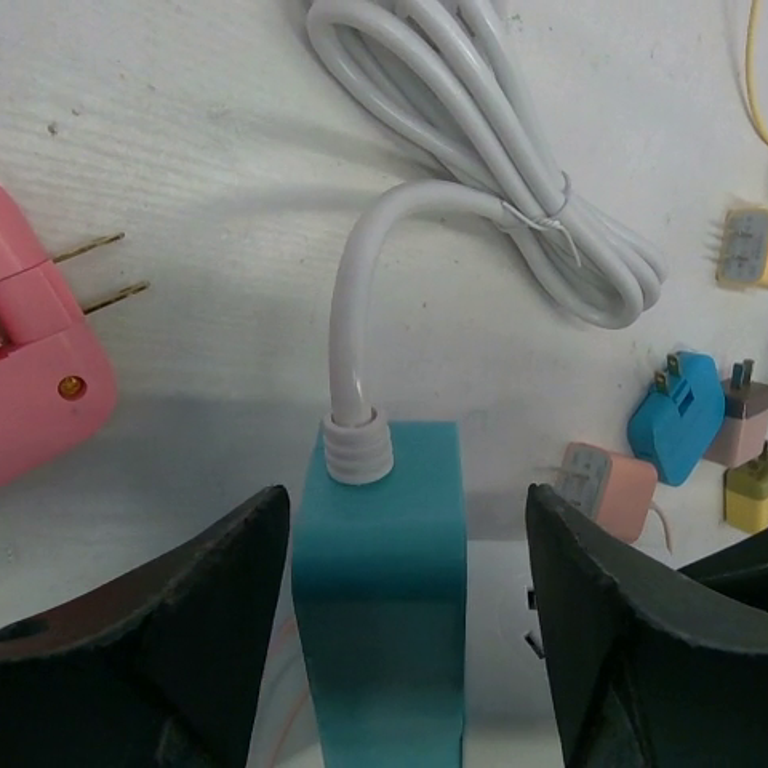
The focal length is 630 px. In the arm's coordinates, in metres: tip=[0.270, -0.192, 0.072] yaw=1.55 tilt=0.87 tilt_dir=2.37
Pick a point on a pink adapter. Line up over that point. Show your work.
Pink adapter: at (20, 384)
Where the gripper would land: (287, 426)
Gap right in the picture ≈ -0.070 m
Gap up in the picture ≈ 0.028 m
Picture right, in the arm's axes = (cos(yaw), sin(yaw)) = (cos(1.55), sin(1.55)) = (0.021, 1.000)
Picture up, in the arm's axes = (-sin(yaw), cos(yaw)) = (-1.000, 0.021)
Move = gap right · picture right + gap up · picture up = -0.070 · (0.021, 1.000) + 0.028 · (-1.000, 0.021) = (-0.029, -0.069) m
Target = tip + move = (0.270, -0.192) + (-0.029, -0.069) = (0.241, -0.261) m
Length of the move = √((-0.029)² + (-0.069)²) = 0.075 m
Already lined up (within 0.02 m)? 0.075 ≥ 0.02, so no
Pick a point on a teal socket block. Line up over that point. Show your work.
Teal socket block: at (378, 551)
Where the gripper would land: (287, 426)
Gap right in the picture ≈ -0.025 m (measured in the arm's xy plane; from this camera angle, the point appears right of the landing spot)
Gap up in the picture ≈ 0.003 m
Picture right, in the arm's axes = (cos(yaw), sin(yaw)) = (cos(1.55), sin(1.55)) = (0.021, 1.000)
Picture up, in the arm's axes = (-sin(yaw), cos(yaw)) = (-1.000, 0.021)
Move = gap right · picture right + gap up · picture up = -0.025 · (0.021, 1.000) + 0.003 · (-1.000, 0.021) = (-0.004, -0.025) m
Target = tip + move = (0.270, -0.192) + (-0.004, -0.025) = (0.266, -0.217) m
Length of the move = √((-0.004)² + (-0.025)²) = 0.025 m
Already lined up (within 0.02 m)? 0.025 ≥ 0.02, so no
